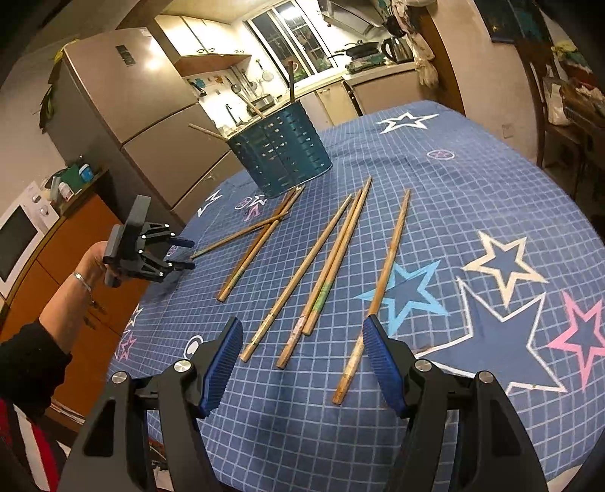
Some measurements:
> Which one is more distant from the lens: the spot at pixel (382, 355) or the spot at pixel (500, 279)?
the spot at pixel (500, 279)
> Report the depth value at the spot at pixel (359, 177).
approx. 0.326 metres
> Depth of the spot at pixel (429, 240) from the viewer?
approx. 0.188 metres
> the depth at the spot at pixel (404, 87)?
approx. 1.037 metres
> Checking: how far is the spot at pixel (402, 254) from my camera right now?
approx. 0.194 metres
> What depth would a depth sensor at the camera report for the spot at pixel (311, 310)?
approx. 0.200 metres
> Work out how far the spot at pixel (402, 254) is from the spot at pixel (429, 240).
approx. 0.029 metres
